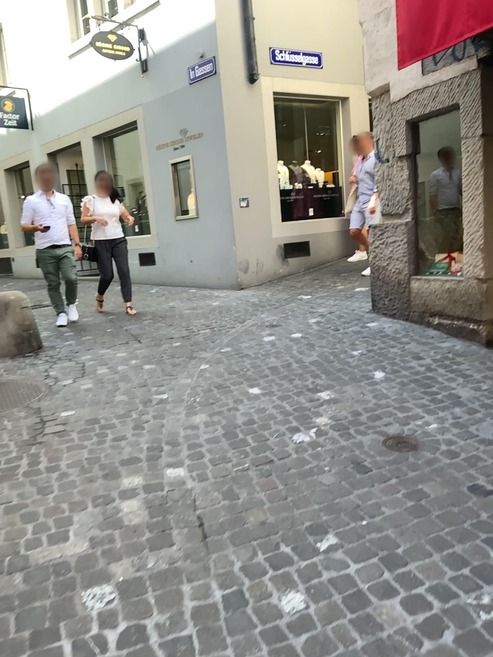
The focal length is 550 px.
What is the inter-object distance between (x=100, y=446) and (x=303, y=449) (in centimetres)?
108

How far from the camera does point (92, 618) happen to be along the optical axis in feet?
5.69

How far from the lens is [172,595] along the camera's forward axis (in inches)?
71.7

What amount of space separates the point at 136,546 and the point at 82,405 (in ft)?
5.38

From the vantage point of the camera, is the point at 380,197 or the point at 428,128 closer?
the point at 428,128

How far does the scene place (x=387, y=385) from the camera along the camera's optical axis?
3533 mm

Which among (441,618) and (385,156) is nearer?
(441,618)

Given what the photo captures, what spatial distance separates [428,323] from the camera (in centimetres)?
465

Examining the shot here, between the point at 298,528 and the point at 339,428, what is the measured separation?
0.92m

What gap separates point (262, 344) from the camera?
4645mm

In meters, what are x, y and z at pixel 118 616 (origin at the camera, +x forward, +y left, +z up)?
(1.74, 0.41, -0.92)

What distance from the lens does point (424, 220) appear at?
15.8 feet

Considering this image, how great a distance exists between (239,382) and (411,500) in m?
1.74

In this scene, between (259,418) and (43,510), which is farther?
(259,418)

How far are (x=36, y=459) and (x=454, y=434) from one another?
2151 mm

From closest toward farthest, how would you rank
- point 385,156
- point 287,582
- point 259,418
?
point 287,582 → point 259,418 → point 385,156

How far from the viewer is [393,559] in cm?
191

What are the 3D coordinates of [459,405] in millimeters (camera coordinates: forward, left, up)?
(3148, -1218, -453)

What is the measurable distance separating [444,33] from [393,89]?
1490 mm

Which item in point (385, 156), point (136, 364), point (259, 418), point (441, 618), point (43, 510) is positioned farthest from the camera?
point (385, 156)

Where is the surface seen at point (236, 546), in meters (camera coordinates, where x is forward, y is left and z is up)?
(2.06, 0.04, -0.83)

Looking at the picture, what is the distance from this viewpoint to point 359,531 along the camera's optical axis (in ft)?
6.84

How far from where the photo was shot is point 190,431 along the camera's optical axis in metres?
3.08
